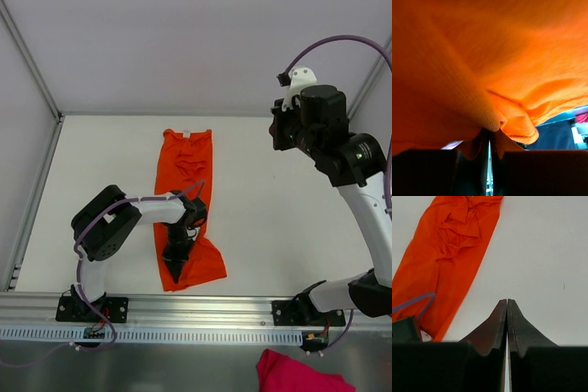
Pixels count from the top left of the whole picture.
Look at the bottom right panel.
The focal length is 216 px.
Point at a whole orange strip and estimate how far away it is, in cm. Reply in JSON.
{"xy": [449, 253], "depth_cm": 57.8}
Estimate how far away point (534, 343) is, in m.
0.075
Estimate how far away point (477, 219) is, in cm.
62.6
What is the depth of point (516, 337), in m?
0.083
